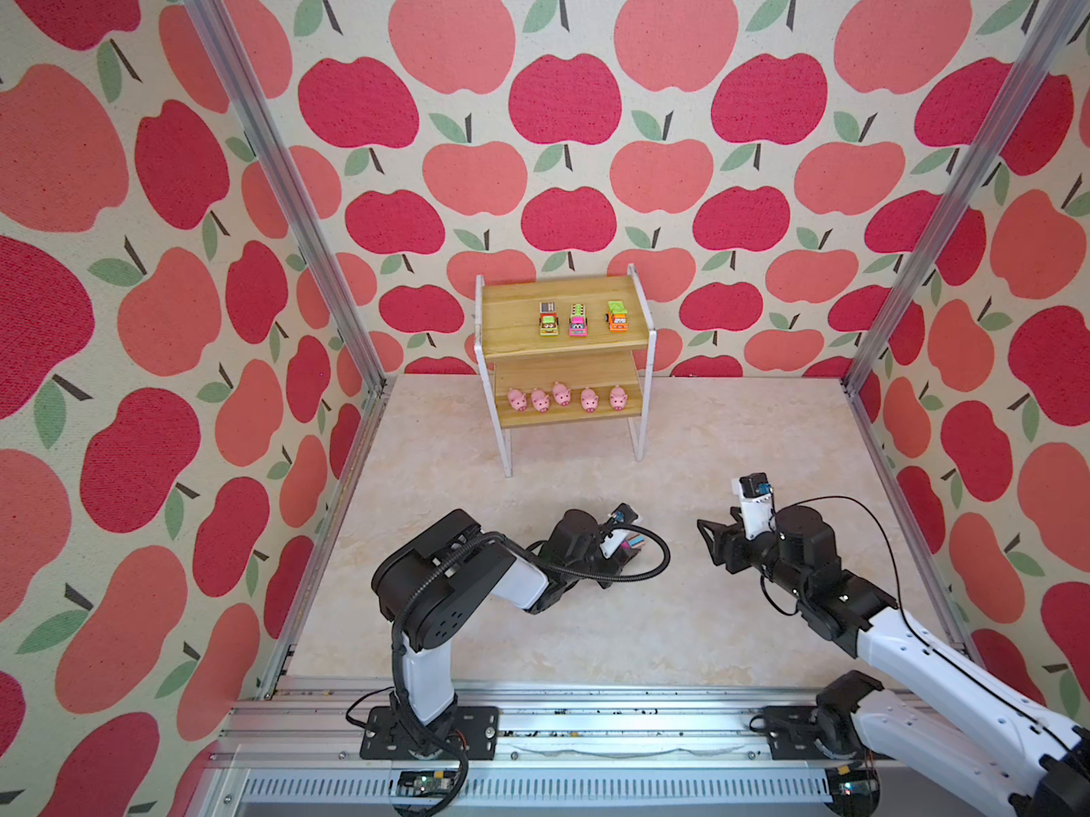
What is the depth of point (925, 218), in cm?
95.5
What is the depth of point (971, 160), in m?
0.855
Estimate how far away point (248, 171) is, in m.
0.808
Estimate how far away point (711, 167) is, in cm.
90.3
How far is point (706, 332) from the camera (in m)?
1.174
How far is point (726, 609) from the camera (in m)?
0.880
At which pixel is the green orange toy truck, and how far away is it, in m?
(616, 318), 0.832 m
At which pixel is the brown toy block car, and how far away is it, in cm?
(549, 321), 82.1 cm
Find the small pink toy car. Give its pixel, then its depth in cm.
(578, 328), 82.4 cm
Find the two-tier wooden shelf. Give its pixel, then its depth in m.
(552, 355), 0.816 m
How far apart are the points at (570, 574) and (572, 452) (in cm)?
35.3
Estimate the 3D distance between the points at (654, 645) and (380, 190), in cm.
94.9
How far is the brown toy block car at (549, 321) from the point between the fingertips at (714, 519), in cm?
42.7
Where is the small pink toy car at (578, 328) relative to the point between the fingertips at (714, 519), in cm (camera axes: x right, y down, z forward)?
-22.6, -31.6, -0.4
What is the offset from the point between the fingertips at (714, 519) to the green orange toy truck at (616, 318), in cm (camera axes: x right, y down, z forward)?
-16.3, -33.4, 0.4
